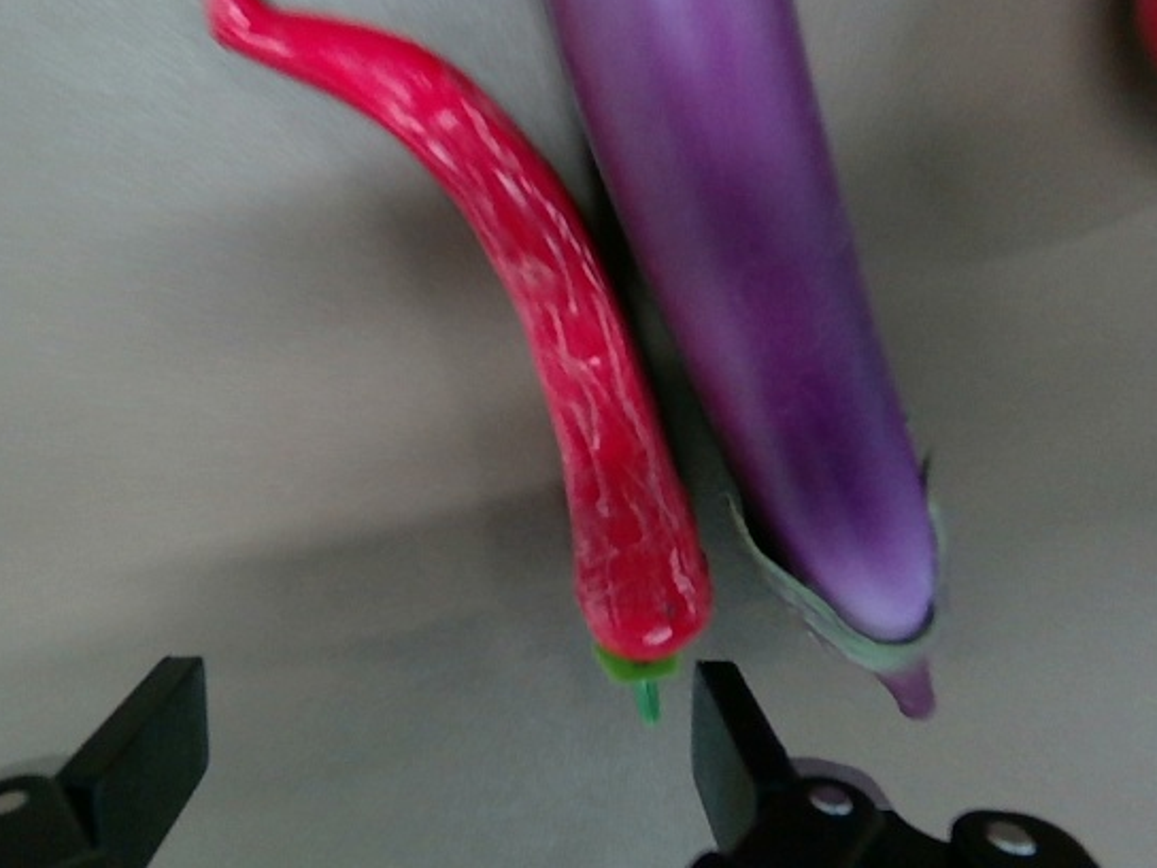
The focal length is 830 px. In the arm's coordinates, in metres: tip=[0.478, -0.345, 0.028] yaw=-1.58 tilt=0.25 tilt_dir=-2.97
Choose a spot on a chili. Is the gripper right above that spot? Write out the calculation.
Chili: at (541, 315)
Going straight down, the gripper lands at: (453, 581)
Error right in the picture ≈ 0.019 m
Error up in the picture ≈ 0.069 m
Picture right, in the arm's axes = (cos(yaw), sin(yaw)) = (cos(-1.58), sin(-1.58)) = (-0.009, -1.000)
Picture up, in the arm's axes = (-sin(yaw), cos(yaw)) = (1.000, -0.009)
Move = error right × picture right + error up × picture up = 0.019 × (-0.009, -1.000) + 0.069 × (1.000, -0.009) = (0.069, -0.020) m
Target = tip + move = (0.478, -0.345) + (0.069, -0.020) = (0.547, -0.365) m
Length of the move = √(0.069² + (-0.020)²) = 0.072 m
Lined up (within 0.02 m)? 0.072 ≥ 0.02, so no
